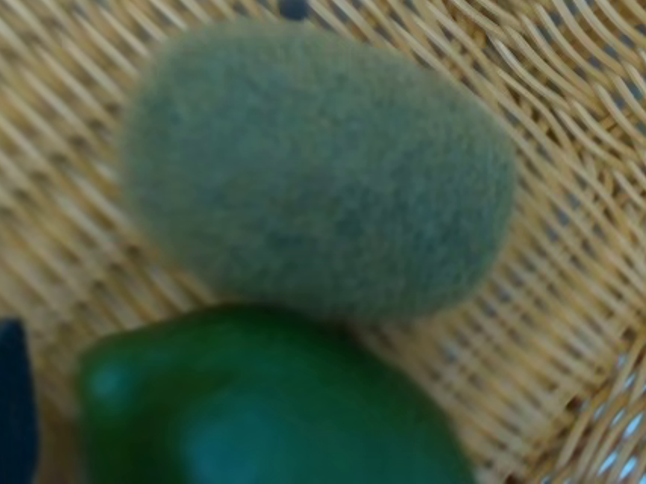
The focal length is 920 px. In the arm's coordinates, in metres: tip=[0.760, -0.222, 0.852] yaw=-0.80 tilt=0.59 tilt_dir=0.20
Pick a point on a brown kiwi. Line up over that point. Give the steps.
Brown kiwi: pixel (324, 168)
Going straight down, the gripper lands at: (279, 319)
Error right in the picture ≈ 0.005 m
Error up in the picture ≈ 0.026 m
Picture right, in the arm's axes = (cos(yaw), sin(yaw)) = (cos(-0.80), sin(-0.80)) = (0.697, -0.717)
Picture up, in the arm's axes = (-sin(yaw), cos(yaw)) = (0.717, 0.697)
Move = error right × picture right + error up × picture up = 0.005 × (0.697, -0.717) + 0.026 × (0.717, 0.697) = (0.022, 0.015) m
New position = tip + move = (0.760, -0.222) + (0.022, 0.015) = (0.782, -0.207) m
Length of the move = √(0.022² + 0.015²) = 0.027 m
Already lined up (within 0.02 m)? 0.027 ≥ 0.02, so no
